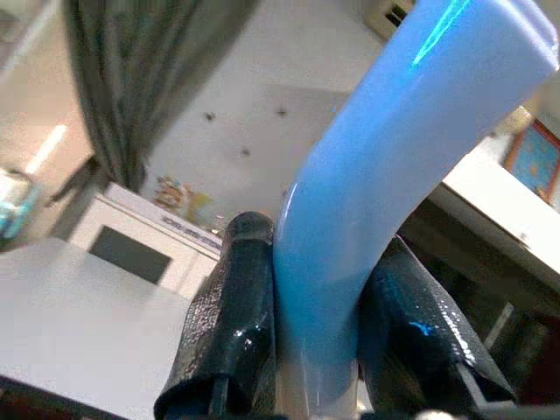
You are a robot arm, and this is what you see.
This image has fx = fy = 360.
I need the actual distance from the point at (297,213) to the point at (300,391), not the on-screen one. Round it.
4 cm or so.
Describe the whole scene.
A glossy light blue object rises between two shiny black gripper fingers in the foreground. Behind it, the room appears tilted and slightly blurry, with a dark grey curtain on the left, a pale wall and a whitish box-like appliance with a dark panel. A framed picture is partly visible at the right edge.
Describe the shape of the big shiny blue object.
A long, smooth bar that bends to the right
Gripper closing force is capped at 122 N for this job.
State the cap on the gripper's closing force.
122 N
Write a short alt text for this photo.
Curved blue object between black gripper fingers
